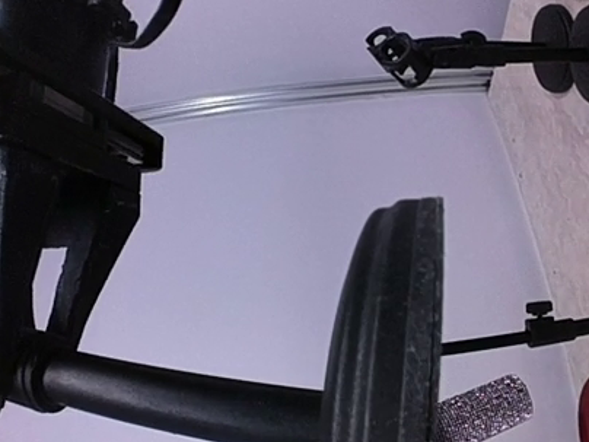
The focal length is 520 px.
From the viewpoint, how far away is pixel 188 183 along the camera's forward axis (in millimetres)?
910

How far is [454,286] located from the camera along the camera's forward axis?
29.27 inches

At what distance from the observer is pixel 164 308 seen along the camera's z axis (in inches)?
31.19

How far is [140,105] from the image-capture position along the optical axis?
99.2cm

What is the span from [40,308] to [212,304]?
310 mm

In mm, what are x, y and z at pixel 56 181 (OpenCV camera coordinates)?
(-65, -11, 131)

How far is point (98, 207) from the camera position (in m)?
0.164

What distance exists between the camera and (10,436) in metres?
0.697

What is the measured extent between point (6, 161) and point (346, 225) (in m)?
0.725

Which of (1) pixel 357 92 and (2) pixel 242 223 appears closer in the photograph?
(2) pixel 242 223

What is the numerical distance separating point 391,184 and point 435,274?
790mm

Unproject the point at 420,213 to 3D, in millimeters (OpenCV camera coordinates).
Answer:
(22, -1, 87)

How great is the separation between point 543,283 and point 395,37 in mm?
469

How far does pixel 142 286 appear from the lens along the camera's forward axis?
81.6 cm

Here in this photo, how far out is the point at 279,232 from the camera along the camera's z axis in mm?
834

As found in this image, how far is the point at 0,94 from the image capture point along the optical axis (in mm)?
114

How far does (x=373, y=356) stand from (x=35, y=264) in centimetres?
10.4

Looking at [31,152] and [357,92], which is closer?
[31,152]

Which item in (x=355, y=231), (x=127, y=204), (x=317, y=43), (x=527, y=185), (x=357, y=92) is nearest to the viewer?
(x=127, y=204)

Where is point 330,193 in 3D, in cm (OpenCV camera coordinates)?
(5.9, -4.6, 86.0)

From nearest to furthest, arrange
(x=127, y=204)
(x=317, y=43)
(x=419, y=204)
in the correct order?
1. (x=419, y=204)
2. (x=127, y=204)
3. (x=317, y=43)

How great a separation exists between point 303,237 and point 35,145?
2.320 ft

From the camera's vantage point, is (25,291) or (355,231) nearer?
(25,291)
